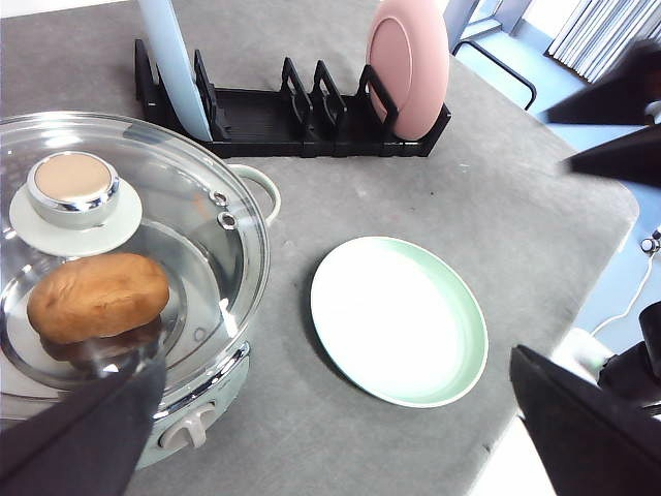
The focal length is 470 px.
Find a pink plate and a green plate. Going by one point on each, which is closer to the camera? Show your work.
Pink plate: pixel (407, 47), depth ≈ 59.8 cm
Green plate: pixel (400, 326), depth ≈ 52.5 cm
Compare the depths: 52.5 < 59.8
Closer to the camera: green plate
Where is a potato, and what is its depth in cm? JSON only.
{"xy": [101, 295], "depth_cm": 33.7}
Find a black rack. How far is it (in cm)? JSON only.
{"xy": [290, 121], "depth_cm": 67.4}
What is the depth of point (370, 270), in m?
0.560
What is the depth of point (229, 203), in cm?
38.1
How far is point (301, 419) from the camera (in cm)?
42.7
